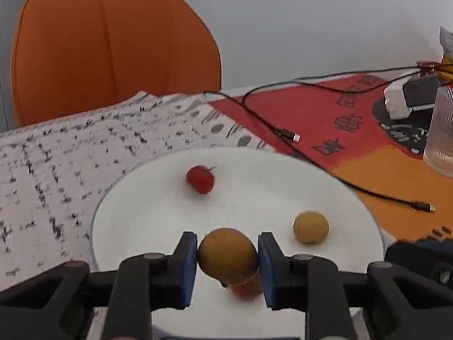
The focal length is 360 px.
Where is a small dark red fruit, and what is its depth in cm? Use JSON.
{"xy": [199, 178], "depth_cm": 30.2}
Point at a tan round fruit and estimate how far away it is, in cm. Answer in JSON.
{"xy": [226, 252], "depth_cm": 13.4}
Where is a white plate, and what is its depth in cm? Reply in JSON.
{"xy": [258, 193], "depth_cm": 31.5}
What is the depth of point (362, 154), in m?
0.440
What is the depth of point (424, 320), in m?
0.061
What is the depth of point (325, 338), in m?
0.062
